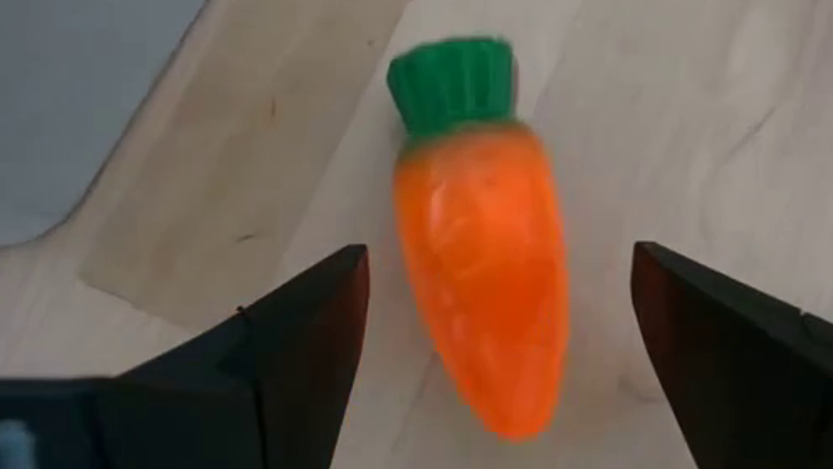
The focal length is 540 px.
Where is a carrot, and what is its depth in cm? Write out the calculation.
Position in the image: (474, 192)
Edge pixels: (443, 43), (522, 438)
Span in pixels = √((522 - 443)² + (438 - 43)²) = 403 px
Physical span ≈ 8.4 cm
Distance from the camera = focal length · physical span / span in pixels = 540 · 8.4 / 403 = 11.3 cm
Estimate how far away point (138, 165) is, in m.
0.140
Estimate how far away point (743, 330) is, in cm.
7.0
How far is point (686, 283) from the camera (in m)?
0.083
